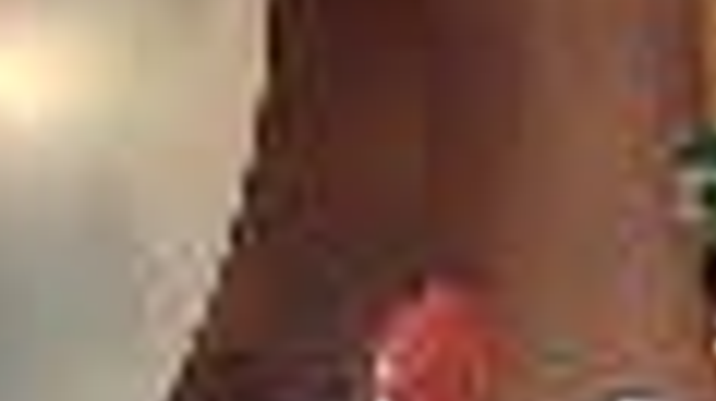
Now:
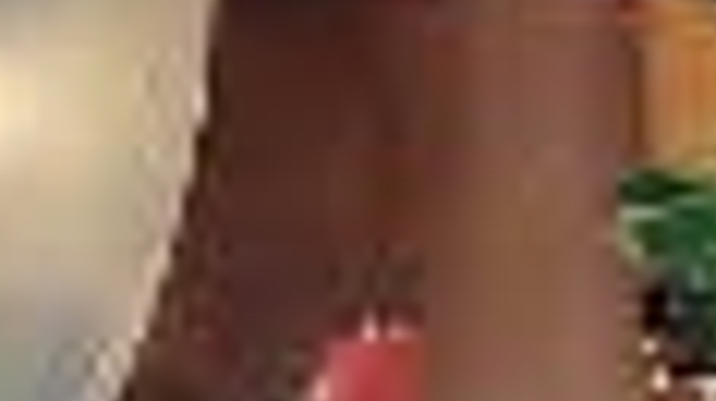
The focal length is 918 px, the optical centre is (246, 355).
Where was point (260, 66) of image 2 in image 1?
[320, 28]
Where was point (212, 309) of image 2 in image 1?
[271, 277]
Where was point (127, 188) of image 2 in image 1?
[194, 192]
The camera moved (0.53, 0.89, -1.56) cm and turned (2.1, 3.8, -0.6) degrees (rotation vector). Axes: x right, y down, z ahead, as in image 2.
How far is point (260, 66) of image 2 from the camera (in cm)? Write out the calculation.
In image 1: (320, 28)
Lens distortion: too large to triangulate
Depth by eye ≈ 201.9 cm
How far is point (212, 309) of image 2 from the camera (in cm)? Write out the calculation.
In image 1: (271, 277)
Lens distortion: small
Corrected for the turn = (271, 277) rotated by (-2.1, -3.8, 0.6) degrees = (211, 311)
Disparity in y = 311 - 309 = 2 px, too small to triangulate
Depth by eye ≈ 193.1 cm
